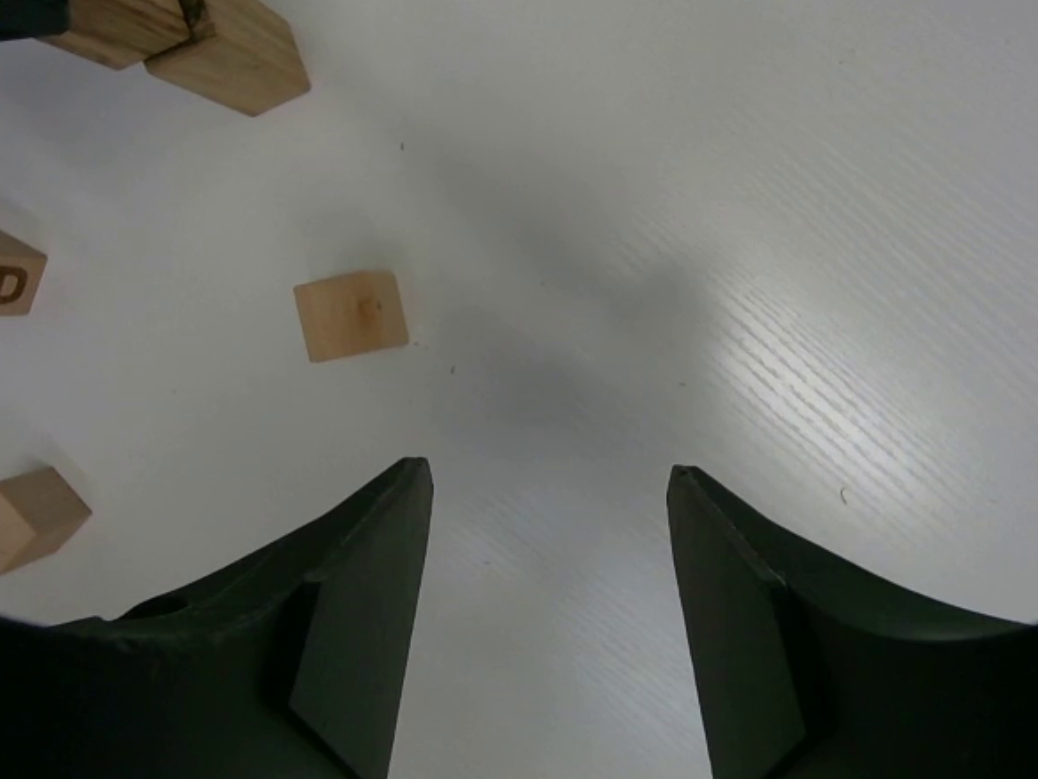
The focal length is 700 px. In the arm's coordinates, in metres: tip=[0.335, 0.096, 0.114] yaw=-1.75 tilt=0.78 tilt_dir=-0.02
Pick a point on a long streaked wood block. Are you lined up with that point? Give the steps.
Long streaked wood block: pixel (127, 18)
Going straight down, the gripper lands at: (598, 406)
Gap right in the picture ≈ -0.125 m
Gap up in the picture ≈ 0.121 m
Picture right, in the arm's axes = (cos(yaw), sin(yaw)) = (cos(-1.75), sin(-1.75)) = (-0.178, -0.984)
Picture up, in the arm's axes = (-sin(yaw), cos(yaw)) = (0.984, -0.178)
Move = gap right × picture right + gap up × picture up = -0.125 × (-0.178, -0.984) + 0.121 × (0.984, -0.178) = (0.141, 0.101) m
Goal = tip + move = (0.335, 0.096) + (0.141, 0.101) = (0.476, 0.197) m
Distance to move = √(0.141² + 0.101²) = 0.173 m
Lined up (within 0.02 m)? 0.173 ≥ 0.02, so no
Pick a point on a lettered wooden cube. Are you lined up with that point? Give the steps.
Lettered wooden cube: pixel (7, 267)
Going straight down, the gripper lands at: (598, 406)
Gap right in the picture ≈ -0.246 m
Gap up in the picture ≈ 0.058 m
Picture right, in the arm's axes = (cos(yaw), sin(yaw)) = (cos(-1.75), sin(-1.75)) = (-0.178, -0.984)
Picture up, in the arm's axes = (-sin(yaw), cos(yaw)) = (0.984, -0.178)
Move = gap right × picture right + gap up × picture up = -0.246 × (-0.178, -0.984) + 0.058 × (0.984, -0.178) = (0.101, 0.232) m
Goal = tip + move = (0.335, 0.096) + (0.101, 0.232) = (0.436, 0.328) m
Distance to move = √(0.101² + 0.232²) = 0.253 m
Lined up (within 0.02 m)? 0.253 ≥ 0.02, so no
